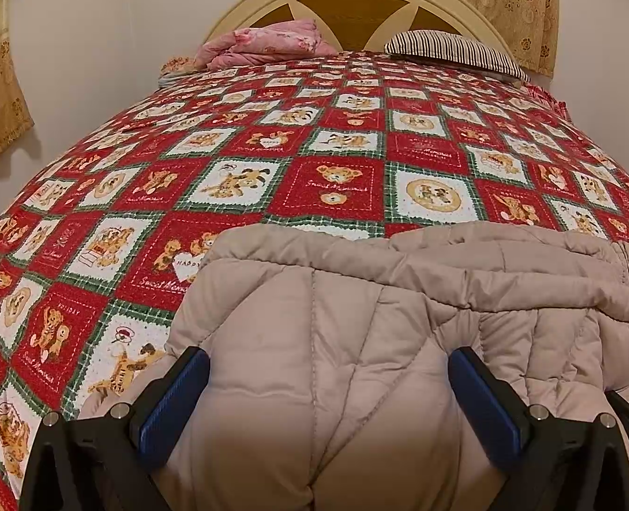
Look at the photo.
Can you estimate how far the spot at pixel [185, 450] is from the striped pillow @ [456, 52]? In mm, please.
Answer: 1328
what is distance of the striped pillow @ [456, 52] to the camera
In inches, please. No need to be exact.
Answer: 33
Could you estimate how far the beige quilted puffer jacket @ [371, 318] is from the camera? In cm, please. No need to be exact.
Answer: 10
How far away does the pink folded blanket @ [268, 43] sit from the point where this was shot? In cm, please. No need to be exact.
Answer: 90
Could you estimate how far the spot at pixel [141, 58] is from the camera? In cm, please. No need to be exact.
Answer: 133
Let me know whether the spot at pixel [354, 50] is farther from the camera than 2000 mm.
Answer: No.
